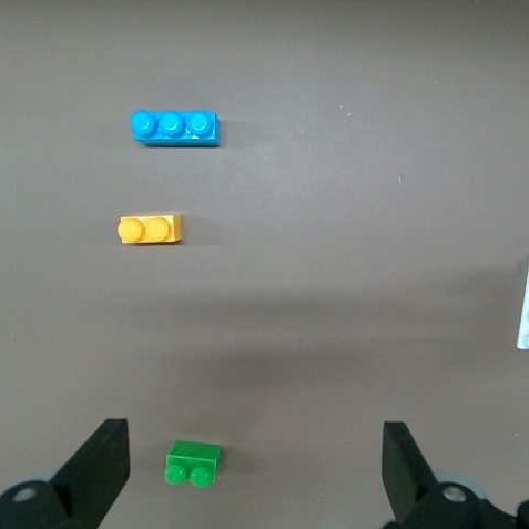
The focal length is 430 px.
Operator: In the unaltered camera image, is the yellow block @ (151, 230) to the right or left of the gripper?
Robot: left
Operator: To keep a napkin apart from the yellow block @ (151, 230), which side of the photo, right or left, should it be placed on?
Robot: right
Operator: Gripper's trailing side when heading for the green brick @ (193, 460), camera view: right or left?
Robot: right
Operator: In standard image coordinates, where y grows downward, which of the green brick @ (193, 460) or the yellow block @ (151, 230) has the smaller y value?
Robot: the yellow block
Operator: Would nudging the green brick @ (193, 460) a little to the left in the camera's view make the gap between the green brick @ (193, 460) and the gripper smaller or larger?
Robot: larger
